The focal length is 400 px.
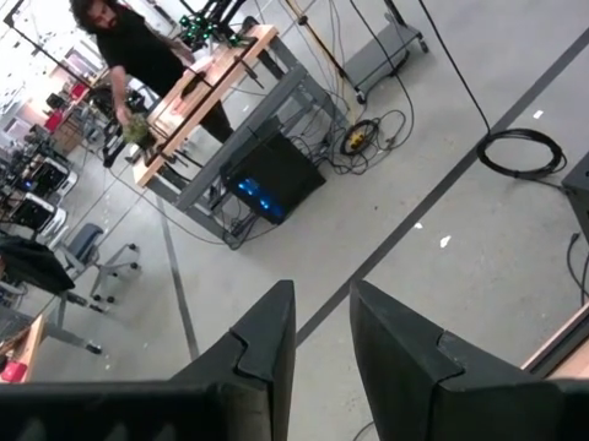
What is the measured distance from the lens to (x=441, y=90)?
235.1 cm

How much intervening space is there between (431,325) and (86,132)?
5.272m

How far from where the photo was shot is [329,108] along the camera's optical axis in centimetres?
267.9

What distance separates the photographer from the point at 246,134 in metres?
2.420

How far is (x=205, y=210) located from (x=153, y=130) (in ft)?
2.121

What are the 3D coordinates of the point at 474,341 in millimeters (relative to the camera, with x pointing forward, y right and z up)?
(1451, 652, -440)

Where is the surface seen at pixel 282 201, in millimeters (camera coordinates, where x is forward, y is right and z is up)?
(2584, -78, 122)

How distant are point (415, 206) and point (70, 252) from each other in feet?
10.298

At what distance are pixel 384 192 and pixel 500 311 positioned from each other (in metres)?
0.911

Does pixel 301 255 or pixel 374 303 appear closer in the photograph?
pixel 374 303

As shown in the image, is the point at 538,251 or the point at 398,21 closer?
the point at 538,251

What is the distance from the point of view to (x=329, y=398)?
5.563 ft

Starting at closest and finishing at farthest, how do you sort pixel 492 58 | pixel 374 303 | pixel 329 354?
pixel 374 303 < pixel 329 354 < pixel 492 58

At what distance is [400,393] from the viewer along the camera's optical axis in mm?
72

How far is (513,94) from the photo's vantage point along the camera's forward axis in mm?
1988

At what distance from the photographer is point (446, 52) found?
2383mm

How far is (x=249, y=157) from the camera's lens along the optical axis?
7.779 ft

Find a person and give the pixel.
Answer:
(139, 55)
